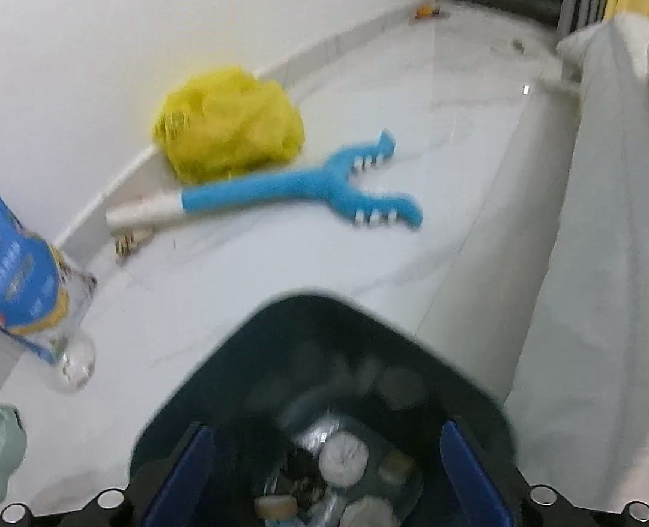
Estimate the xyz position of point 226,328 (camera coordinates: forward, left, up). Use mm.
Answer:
(595, 164, -105)

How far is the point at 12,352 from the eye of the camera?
0.60 m

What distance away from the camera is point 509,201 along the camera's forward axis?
0.70 meters

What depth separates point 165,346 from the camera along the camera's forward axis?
58.8 centimetres

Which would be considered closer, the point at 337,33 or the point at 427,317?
the point at 427,317

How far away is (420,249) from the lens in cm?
64.8

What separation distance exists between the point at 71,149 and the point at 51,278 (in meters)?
0.27

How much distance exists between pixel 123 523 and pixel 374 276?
22.90 inches

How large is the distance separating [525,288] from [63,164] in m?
0.93

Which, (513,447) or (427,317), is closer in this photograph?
(513,447)

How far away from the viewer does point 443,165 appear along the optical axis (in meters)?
0.79

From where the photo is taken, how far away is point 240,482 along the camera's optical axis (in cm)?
36.8

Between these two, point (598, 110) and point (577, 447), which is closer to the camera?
point (577, 447)

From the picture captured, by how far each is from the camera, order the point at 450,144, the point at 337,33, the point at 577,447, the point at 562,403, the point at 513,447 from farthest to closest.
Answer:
the point at 337,33 > the point at 450,144 > the point at 513,447 > the point at 562,403 > the point at 577,447

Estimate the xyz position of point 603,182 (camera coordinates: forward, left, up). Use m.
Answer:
(0.271, -0.260, 0.089)

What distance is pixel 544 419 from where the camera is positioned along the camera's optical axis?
0.558ft

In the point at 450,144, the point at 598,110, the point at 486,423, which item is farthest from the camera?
the point at 450,144

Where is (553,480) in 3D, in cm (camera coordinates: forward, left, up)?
(12.4, -10.7, -9.5)

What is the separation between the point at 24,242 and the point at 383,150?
0.76 metres

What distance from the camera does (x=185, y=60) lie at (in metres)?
0.77

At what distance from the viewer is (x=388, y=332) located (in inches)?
9.95

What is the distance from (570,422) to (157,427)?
0.27m

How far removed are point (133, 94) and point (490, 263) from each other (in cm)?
82.0
